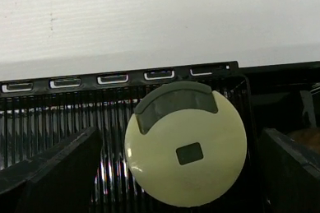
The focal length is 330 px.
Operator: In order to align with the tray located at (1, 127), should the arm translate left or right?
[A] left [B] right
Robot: [A] left
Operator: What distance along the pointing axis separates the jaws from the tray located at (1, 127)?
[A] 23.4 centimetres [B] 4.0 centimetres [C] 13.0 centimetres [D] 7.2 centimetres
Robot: [B] 4.0 centimetres
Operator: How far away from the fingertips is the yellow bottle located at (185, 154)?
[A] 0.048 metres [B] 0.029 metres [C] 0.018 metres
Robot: [B] 0.029 metres
